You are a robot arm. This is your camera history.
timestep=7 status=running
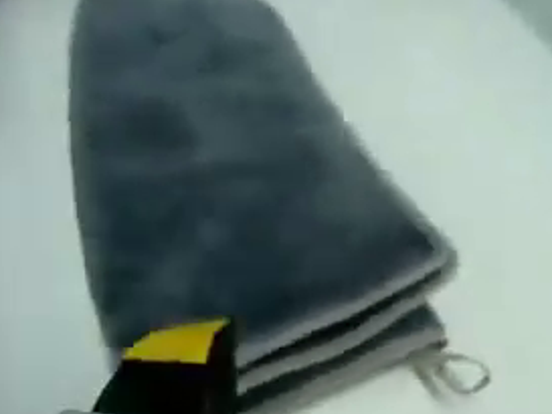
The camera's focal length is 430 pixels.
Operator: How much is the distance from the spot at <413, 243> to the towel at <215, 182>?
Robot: 12.1 cm
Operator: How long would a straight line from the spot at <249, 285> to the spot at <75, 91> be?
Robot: 16.7 cm
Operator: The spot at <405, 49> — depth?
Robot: 48.0 cm
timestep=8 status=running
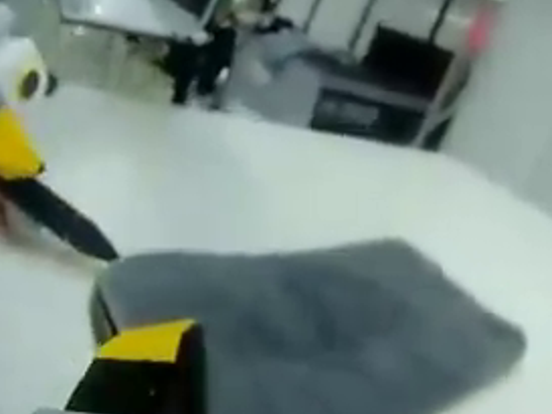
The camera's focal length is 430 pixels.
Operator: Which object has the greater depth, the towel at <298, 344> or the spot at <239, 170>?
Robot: The spot at <239, 170>
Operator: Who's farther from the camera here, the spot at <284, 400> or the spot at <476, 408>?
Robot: The spot at <476, 408>
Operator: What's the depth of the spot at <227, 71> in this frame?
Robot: 310.1 cm
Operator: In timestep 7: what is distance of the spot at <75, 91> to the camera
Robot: 25.4 cm
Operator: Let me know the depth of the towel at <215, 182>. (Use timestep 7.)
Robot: 24.0 cm
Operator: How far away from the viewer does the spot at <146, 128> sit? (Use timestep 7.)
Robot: 25.2 cm
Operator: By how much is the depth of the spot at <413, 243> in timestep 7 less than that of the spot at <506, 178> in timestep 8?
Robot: 253.1 cm
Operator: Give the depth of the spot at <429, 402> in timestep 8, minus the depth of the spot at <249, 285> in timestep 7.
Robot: 7.4 cm
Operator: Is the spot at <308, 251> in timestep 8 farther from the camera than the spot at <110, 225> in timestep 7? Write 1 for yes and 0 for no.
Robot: 1
